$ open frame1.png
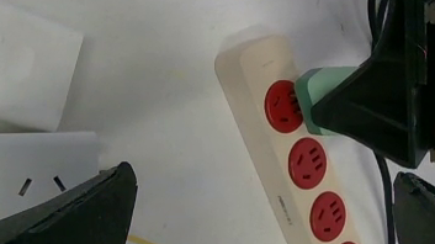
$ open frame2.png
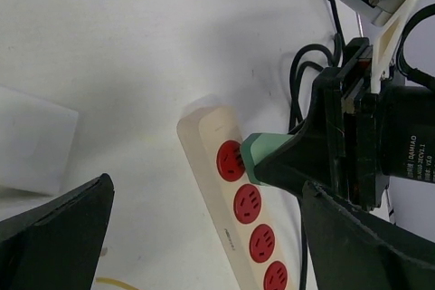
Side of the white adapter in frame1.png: left.
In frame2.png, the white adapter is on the left.
